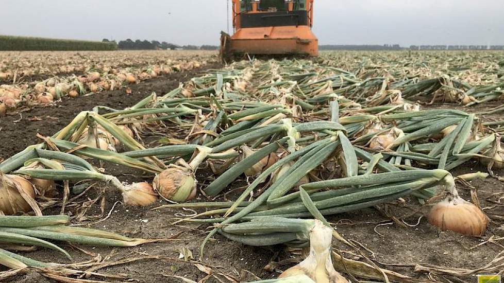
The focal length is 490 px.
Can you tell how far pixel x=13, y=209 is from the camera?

~0.774 m

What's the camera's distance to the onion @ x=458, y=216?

~0.728 m

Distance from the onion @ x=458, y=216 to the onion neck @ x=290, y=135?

~0.306 m

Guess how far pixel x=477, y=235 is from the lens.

~0.729 m

